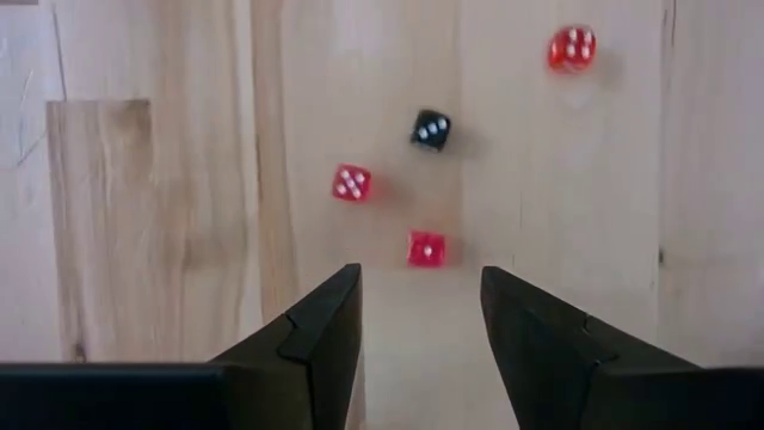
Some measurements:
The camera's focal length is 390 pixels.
**If a laser pointer's dot moved from the orange-red die seen at (572, 49) to the black die seen at (431, 129) on a screen displaying this picture, would it travel left or right?**
left

**Which side edge of the image does the black die seen at (431, 129) fail to be nearer to than the orange-red die seen at (572, 49), left or right?**
right

**A caption banner slides in from one edge of the photo. From which edge, top or bottom, must it come to cover the black die seen at (431, 129) before the orange-red die seen at (572, 49)?**
bottom

